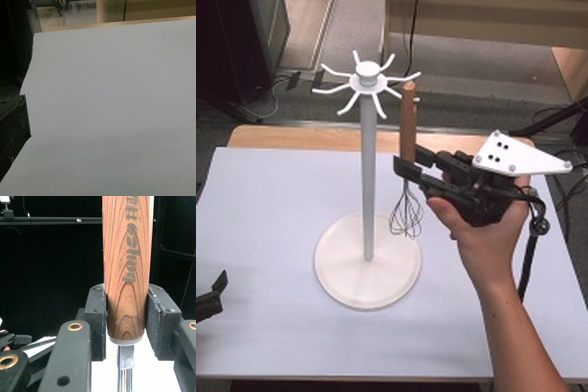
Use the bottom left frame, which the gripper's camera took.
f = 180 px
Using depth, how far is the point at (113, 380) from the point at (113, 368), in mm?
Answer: 39 mm
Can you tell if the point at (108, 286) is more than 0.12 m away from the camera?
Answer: No
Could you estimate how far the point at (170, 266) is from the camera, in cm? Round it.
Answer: 141 cm
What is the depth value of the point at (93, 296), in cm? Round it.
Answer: 9 cm
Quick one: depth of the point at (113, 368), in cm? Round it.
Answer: 47 cm
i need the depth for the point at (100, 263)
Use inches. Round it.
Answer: 51 in
